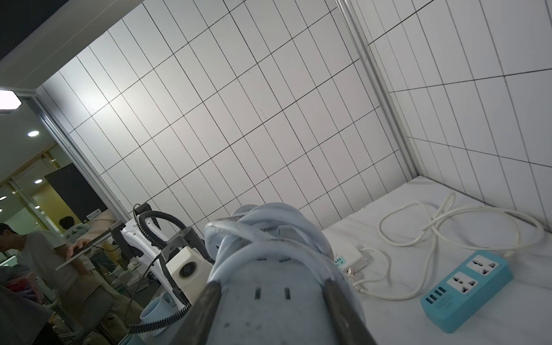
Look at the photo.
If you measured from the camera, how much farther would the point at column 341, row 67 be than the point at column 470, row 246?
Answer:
Around 258 millimetres
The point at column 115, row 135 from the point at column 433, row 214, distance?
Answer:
Around 1041 millimetres
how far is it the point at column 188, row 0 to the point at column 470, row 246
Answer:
Around 972 millimetres
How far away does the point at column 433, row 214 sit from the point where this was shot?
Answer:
Around 609 millimetres
